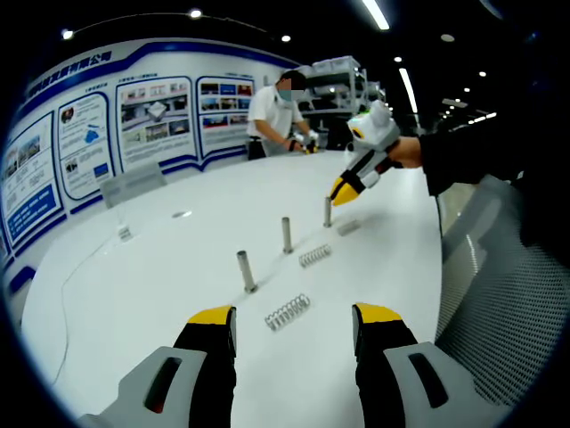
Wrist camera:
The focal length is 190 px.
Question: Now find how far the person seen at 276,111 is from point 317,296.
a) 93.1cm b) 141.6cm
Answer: b) 141.6cm

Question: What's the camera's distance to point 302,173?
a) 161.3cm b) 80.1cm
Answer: b) 80.1cm

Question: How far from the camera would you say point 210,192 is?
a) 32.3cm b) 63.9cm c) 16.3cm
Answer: b) 63.9cm

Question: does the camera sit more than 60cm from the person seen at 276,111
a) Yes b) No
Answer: a) Yes

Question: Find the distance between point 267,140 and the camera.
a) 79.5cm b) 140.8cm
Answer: b) 140.8cm

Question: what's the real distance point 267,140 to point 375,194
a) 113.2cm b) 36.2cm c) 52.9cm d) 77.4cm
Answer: a) 113.2cm

